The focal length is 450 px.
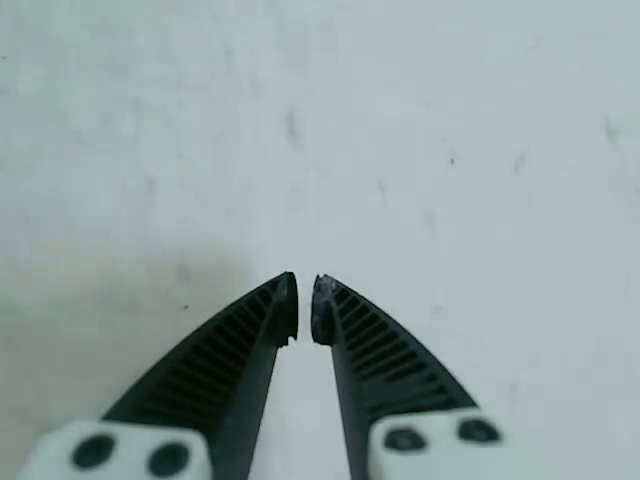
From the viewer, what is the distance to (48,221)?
13.2cm

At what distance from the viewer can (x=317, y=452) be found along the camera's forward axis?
151 mm

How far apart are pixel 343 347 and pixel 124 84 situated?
10.7 centimetres

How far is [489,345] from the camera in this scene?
0.592 ft

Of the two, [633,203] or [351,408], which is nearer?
[351,408]

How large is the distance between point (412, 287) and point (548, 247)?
70 mm

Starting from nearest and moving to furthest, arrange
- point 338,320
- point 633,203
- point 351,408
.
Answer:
point 351,408, point 338,320, point 633,203

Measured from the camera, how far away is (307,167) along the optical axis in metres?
0.162

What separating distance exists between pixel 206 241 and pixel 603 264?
0.177 m

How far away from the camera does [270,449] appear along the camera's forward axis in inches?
5.74

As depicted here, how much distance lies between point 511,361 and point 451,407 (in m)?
0.116

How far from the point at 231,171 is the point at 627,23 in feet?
0.740

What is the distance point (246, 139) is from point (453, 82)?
9.3cm

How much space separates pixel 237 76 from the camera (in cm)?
15.7

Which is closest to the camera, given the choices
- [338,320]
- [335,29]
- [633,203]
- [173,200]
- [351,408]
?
[351,408]

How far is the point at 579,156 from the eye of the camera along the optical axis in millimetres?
210

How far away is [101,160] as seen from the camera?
0.139 m

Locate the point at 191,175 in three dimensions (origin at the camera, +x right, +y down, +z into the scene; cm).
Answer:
(-4.0, -1.8, 14.8)

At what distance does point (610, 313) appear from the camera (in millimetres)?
205

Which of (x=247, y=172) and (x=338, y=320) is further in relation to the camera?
(x=247, y=172)

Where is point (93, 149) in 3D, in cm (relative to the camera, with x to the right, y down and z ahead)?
(-6.7, -2.5, 13.8)

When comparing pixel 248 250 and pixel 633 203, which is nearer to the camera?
pixel 248 250

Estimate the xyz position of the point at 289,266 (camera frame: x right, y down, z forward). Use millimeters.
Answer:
(-9, 12, 156)
